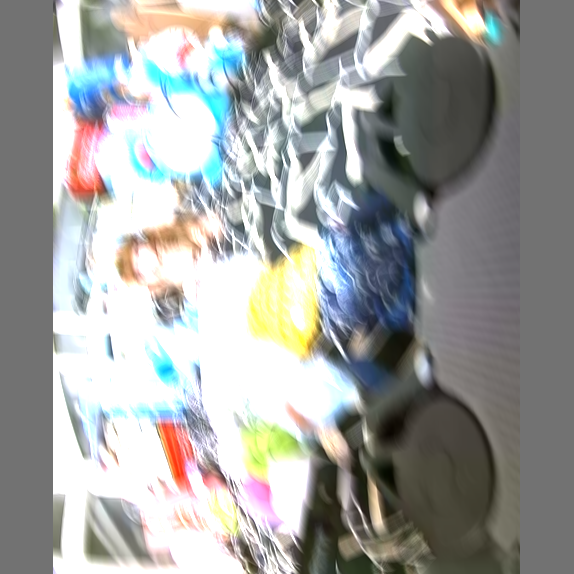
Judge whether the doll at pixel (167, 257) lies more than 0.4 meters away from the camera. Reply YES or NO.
YES
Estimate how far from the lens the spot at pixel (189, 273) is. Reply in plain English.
I'd say 0.55 meters.
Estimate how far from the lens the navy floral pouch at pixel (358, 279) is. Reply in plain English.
Its depth is about 0.13 meters.
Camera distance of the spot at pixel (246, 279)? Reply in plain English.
It's 0.30 meters away.
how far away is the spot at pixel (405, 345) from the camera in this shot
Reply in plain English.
About 0.14 meters from the camera.
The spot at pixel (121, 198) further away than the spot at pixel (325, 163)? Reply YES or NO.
YES
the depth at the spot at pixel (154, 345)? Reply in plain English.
About 0.50 meters from the camera.
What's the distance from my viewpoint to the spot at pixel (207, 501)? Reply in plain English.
Roughly 0.48 meters.
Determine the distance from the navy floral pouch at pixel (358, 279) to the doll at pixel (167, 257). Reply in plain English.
0.48 meters or so.
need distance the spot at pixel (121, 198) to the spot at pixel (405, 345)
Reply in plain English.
Estimated: 0.74 meters.
